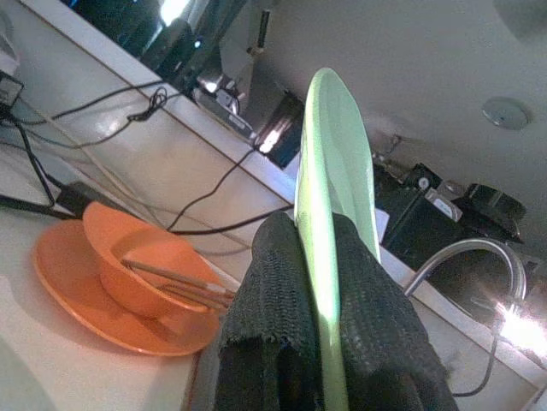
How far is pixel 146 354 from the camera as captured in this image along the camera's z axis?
12.49 inches

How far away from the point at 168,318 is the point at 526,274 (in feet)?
1.461

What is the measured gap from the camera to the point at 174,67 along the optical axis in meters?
0.576

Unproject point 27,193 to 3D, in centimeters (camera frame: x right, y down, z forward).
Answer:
(-32.2, -2.1, 43.8)

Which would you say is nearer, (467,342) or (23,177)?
(23,177)

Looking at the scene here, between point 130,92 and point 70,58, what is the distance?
10.3cm

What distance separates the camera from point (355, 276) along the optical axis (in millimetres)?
66

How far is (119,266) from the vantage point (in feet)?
1.026

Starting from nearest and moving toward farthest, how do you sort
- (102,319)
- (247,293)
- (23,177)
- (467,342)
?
(247,293) < (102,319) < (23,177) < (467,342)

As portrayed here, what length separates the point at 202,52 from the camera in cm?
57.5

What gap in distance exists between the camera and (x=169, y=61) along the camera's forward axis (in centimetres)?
57.7

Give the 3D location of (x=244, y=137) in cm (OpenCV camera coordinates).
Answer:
(-4.9, -10.8, 51.7)

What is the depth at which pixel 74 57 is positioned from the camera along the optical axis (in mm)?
520

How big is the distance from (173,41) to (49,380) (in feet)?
1.739

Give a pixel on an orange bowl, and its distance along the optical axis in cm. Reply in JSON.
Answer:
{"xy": [128, 286], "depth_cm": 32.5}

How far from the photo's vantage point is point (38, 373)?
9.18 inches

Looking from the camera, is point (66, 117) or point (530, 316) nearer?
point (530, 316)

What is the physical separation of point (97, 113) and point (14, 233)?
25.4 cm

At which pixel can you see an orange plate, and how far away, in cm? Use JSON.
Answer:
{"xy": [68, 296], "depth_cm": 30.2}
